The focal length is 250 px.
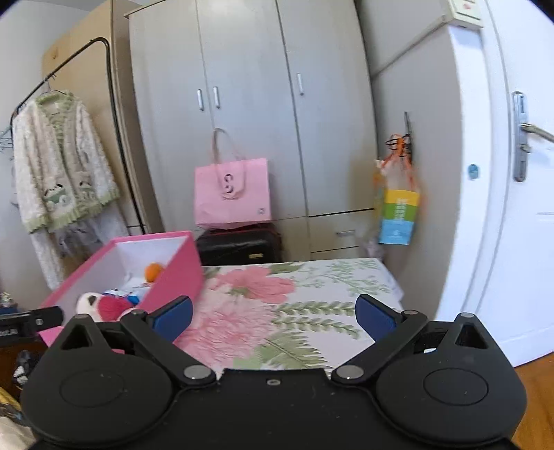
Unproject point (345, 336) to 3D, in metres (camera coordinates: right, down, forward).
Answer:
(0.101, 0.134, 0.337)

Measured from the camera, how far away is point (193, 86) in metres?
0.93

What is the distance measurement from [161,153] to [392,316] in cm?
118.7

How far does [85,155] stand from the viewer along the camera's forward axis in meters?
0.98

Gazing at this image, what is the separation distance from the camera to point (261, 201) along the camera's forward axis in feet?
3.26

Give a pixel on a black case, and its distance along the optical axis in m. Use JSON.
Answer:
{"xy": [239, 248], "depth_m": 0.988}

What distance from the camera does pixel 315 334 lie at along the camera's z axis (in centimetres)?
34.8

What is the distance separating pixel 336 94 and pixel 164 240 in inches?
35.48

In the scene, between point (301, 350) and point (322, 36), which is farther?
point (322, 36)

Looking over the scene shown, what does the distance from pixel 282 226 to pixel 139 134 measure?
909mm

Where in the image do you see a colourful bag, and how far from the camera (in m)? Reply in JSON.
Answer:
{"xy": [398, 214], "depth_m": 0.710}

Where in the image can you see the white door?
(512, 207)

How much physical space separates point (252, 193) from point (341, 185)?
40.7 centimetres

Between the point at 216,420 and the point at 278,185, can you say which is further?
the point at 278,185

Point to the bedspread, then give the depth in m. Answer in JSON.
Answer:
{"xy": [277, 305], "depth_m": 0.422}

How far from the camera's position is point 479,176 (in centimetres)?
43.0

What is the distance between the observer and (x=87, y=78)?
3.108ft

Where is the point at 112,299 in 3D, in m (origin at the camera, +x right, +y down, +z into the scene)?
(-0.257, 0.094, 0.349)

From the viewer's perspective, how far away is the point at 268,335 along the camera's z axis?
0.36 meters

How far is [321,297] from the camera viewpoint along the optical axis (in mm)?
422

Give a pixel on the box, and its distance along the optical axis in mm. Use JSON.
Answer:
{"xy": [180, 269], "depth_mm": 407}

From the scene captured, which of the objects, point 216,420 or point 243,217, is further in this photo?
point 243,217
